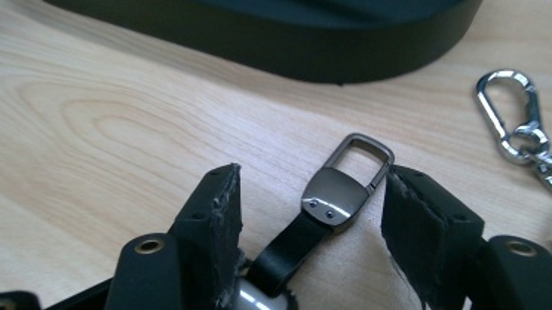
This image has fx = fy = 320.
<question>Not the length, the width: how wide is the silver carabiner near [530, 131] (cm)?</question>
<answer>2.0</answer>
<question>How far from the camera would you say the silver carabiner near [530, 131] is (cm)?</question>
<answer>12.6</answer>
